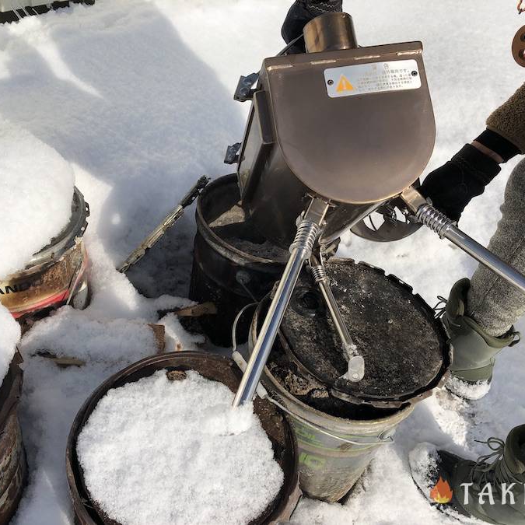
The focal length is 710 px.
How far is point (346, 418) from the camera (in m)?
1.15
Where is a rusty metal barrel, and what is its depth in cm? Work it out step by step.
Location: (323, 368)
Endpoints: (314, 496), (382, 272)
Size in pixels = sqrt((382 - 314)**2 + (496 - 272)**2) = 234 px
Physical size ~ 38.6 cm
Depth = focal length * physical size / size in pixels = 710 * 38.6 / 234 = 117.1 cm
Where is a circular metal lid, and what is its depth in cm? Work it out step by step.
Location: (372, 332)
Endpoints: (292, 299), (444, 374)
Size in pixels = sqrt((444 - 292)**2 + (374 - 299)**2) = 169 px
Physical size ~ 28.2 cm
Depth = focal length * physical size / size in pixels = 710 * 28.2 / 169 = 118.5 cm
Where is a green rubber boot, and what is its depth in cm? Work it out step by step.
Location: (471, 347)
Endpoints: (460, 280), (479, 398)
Size in pixels = sqrt((479 - 460)**2 + (398 - 280)**2) = 120 px
Physical size ~ 24.6 cm
Depth = focal length * physical size / size in pixels = 710 * 24.6 / 120 = 145.6 cm
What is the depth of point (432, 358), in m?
1.17
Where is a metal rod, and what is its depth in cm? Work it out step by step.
Location: (281, 298)
Endpoints: (238, 405), (320, 200)
Size in pixels = sqrt((320 - 238)**2 + (405 - 200)**2) = 221 px
Physical size ~ 30.6 cm
Depth = focal length * physical size / size in pixels = 710 * 30.6 / 221 = 98.3 cm
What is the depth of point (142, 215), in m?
1.72
